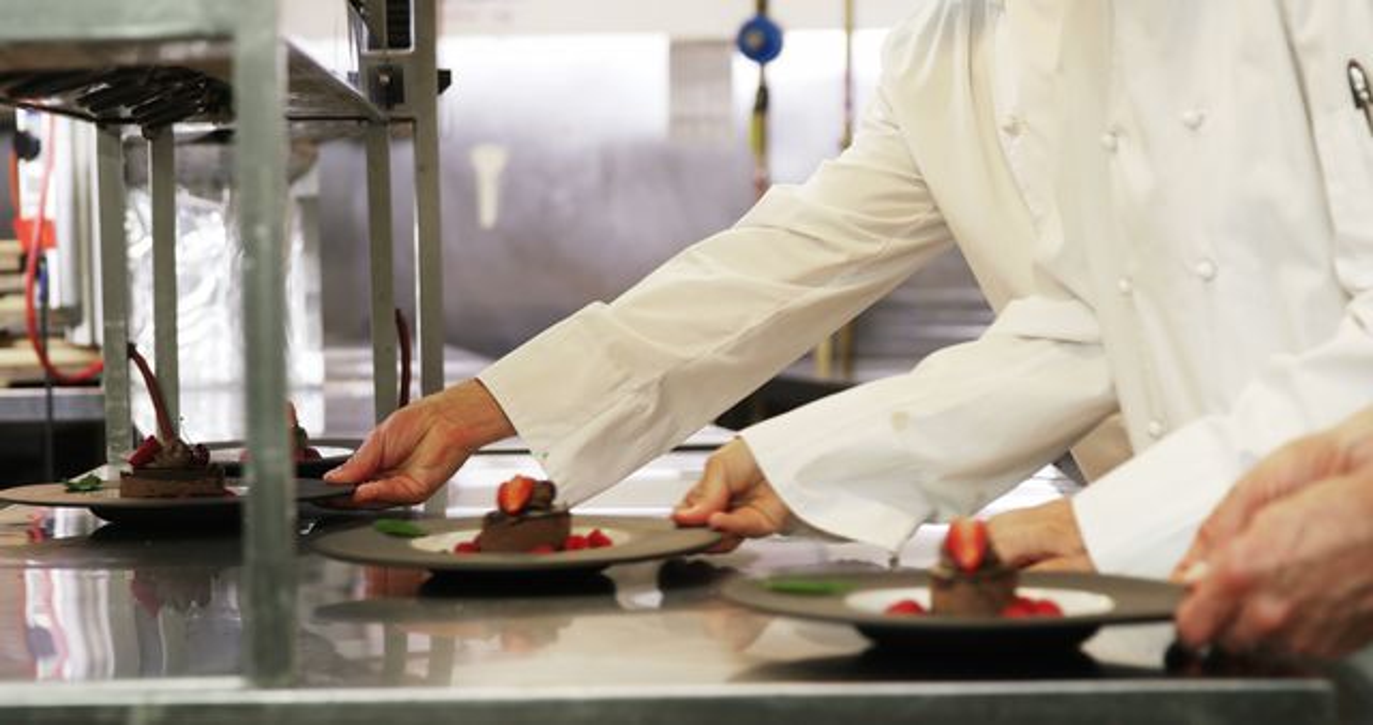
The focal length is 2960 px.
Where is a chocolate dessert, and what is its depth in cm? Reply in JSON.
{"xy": [168, 455], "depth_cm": 248.4}
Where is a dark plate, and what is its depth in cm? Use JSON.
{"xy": [964, 631], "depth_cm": 178.0}
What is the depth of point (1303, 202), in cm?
215.7
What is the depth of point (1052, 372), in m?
2.402
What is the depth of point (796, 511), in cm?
230.1
